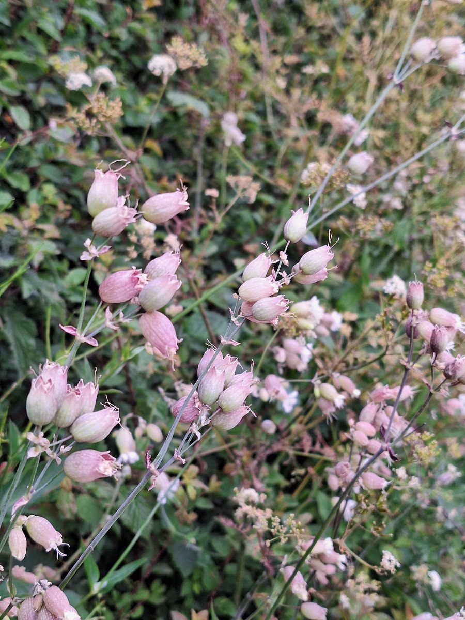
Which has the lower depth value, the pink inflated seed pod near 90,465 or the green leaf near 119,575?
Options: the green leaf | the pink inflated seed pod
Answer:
the pink inflated seed pod
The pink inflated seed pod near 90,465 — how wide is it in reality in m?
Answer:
0.009 m
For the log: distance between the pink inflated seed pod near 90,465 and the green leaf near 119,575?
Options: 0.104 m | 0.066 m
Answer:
0.066 m
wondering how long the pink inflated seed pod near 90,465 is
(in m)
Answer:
0.015 m
